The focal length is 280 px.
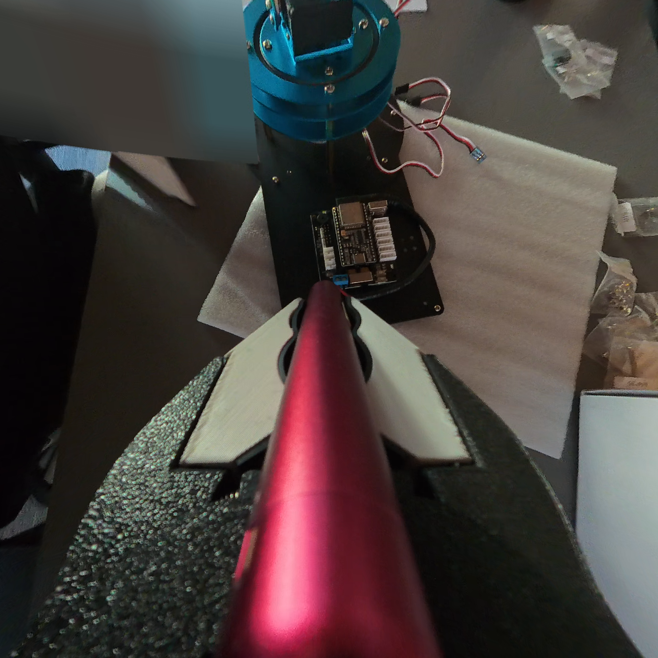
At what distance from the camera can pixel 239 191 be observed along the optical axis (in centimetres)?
26.4

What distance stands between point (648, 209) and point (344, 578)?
401mm

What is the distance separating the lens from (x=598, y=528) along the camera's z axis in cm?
19.1

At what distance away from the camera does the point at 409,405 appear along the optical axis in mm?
76

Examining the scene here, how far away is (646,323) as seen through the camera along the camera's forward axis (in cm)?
23.2

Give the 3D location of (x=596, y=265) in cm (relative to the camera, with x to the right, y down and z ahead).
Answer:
(24.0, -5.7, 24.7)

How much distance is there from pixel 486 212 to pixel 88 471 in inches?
15.75

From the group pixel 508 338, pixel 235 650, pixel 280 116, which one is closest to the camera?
pixel 235 650

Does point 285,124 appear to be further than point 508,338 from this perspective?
No

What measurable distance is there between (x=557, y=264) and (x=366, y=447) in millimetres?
291

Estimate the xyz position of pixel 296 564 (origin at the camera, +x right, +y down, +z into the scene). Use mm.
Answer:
(-5, 33, 39)

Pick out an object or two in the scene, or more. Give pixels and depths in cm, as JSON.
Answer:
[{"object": "red screwdriver", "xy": [320, 463], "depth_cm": 4.4}, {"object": "blue round turntable", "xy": [320, 89], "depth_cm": 18.9}, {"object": "black base plate", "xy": [284, 228], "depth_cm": 24.4}, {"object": "white foam sheet", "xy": [498, 284], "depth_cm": 24.3}, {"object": "board", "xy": [359, 242], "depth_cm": 20.8}]

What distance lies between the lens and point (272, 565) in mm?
40

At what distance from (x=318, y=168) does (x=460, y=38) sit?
23.8 cm

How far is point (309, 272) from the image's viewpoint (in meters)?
0.236

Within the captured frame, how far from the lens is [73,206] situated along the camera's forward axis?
0.331m

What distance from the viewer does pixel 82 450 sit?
21.6 centimetres

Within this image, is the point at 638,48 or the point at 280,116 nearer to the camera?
the point at 280,116
